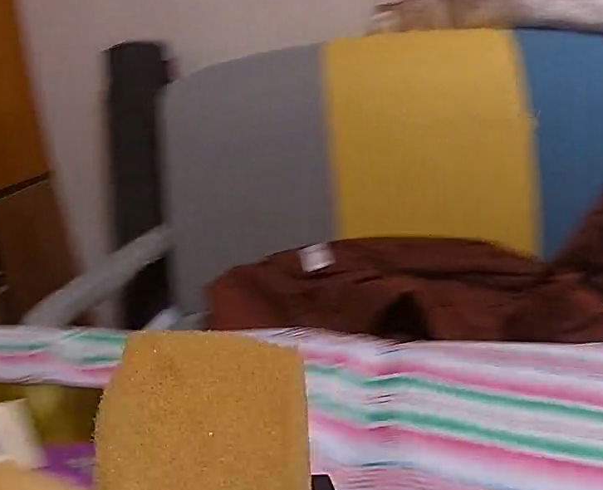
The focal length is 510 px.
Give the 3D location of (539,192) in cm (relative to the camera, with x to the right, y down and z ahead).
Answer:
(43.7, -11.3, 86.7)

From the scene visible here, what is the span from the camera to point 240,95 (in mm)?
1020

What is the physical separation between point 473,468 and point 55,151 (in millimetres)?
1460

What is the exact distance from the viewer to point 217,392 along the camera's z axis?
0.092 m

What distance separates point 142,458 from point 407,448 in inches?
10.49

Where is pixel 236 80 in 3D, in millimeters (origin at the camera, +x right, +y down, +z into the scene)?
(-124, -348, 1026)

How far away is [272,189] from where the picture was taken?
100.1cm

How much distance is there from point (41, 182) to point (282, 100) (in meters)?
0.791

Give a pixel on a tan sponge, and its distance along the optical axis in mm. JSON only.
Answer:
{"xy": [204, 478], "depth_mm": 81}

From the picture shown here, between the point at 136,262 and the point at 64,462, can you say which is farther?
the point at 136,262

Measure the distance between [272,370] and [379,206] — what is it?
86.6 centimetres

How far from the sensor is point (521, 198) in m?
0.877

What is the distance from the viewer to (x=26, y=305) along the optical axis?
3.997 ft

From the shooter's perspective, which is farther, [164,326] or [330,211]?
[164,326]

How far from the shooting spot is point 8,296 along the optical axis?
1154 millimetres

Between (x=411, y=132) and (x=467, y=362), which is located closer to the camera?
(x=467, y=362)

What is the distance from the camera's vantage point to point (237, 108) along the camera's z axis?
1.022 meters

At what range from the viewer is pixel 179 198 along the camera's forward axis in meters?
1.065
